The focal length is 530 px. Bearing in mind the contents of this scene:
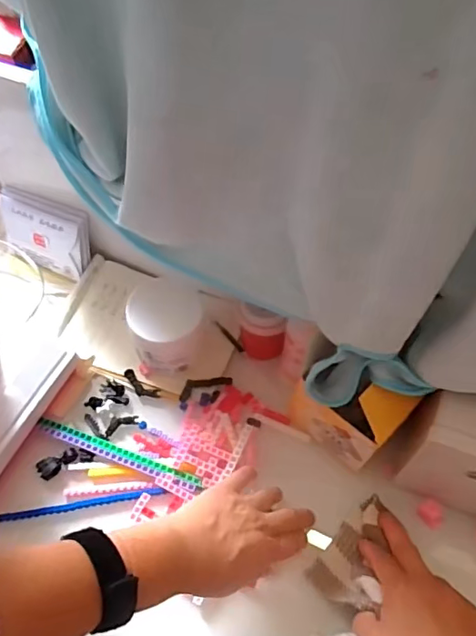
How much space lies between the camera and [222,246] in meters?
0.431

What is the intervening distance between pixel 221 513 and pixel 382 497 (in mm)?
180

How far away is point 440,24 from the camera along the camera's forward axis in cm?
28.7

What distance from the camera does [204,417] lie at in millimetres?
545

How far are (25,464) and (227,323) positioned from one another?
0.263 meters

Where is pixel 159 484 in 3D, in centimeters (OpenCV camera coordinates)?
(-7.5, 16.1, 49.1)

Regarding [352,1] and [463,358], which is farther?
[463,358]

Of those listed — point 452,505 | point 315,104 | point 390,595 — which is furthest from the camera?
point 452,505

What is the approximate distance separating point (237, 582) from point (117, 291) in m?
0.360

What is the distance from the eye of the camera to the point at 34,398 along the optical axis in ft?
1.680

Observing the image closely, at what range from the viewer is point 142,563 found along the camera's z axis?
330 millimetres

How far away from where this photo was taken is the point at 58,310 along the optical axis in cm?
61.1

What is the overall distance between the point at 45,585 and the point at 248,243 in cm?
27.3

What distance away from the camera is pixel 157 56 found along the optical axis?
0.325 metres

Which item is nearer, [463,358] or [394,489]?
[463,358]

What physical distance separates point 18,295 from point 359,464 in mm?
414

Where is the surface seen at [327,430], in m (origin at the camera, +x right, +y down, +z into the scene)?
(0.082, 0.106, 0.487)

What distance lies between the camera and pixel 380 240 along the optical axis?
364mm

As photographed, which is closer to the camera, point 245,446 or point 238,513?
point 238,513

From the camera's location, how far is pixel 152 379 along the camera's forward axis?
22.40 inches

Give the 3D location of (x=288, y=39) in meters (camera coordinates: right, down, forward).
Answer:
(0.027, -0.149, 0.317)

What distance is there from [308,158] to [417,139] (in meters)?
0.069

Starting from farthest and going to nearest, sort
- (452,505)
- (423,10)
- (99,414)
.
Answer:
1. (99,414)
2. (452,505)
3. (423,10)
